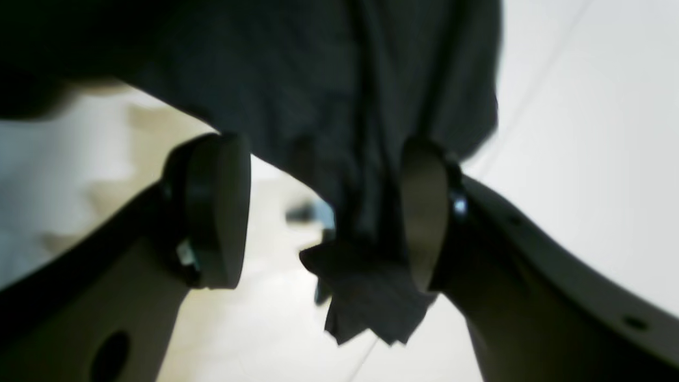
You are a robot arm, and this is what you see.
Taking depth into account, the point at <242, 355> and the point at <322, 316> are 2.4 inches apart.
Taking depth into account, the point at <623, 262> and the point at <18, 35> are 18.2 inches apart.
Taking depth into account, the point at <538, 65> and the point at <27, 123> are 11.8 inches apart.
